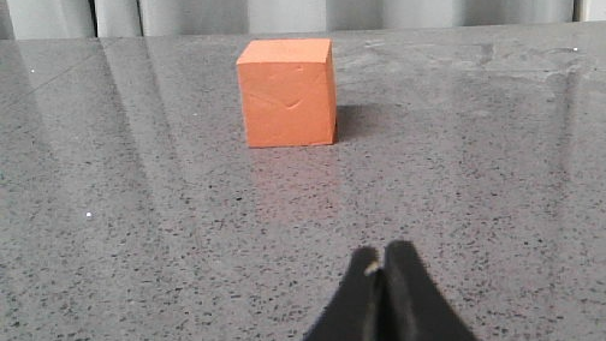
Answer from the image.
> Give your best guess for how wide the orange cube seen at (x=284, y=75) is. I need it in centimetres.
about 6.3 cm
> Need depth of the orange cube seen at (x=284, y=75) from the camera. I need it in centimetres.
about 39.6 cm
